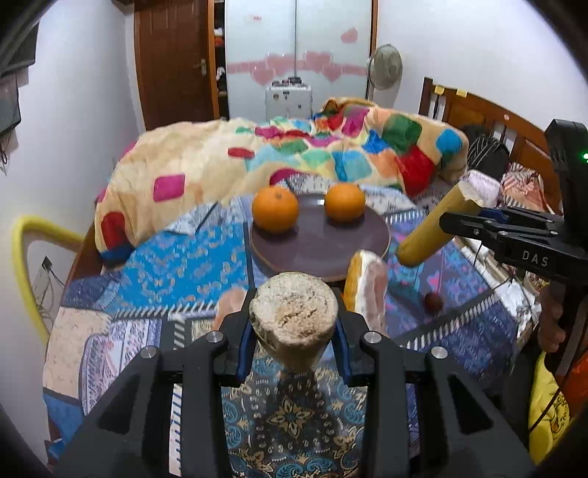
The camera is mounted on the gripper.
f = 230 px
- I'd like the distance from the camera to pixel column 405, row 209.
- That's 37.7 cm.
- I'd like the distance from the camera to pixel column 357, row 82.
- That's 180.1 cm.
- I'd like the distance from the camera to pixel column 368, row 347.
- That's 7.1 cm.
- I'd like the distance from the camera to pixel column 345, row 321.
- That's 8.9 cm.
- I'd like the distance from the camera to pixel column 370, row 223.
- That's 33.4 cm.
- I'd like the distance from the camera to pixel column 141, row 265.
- That's 28.5 cm.
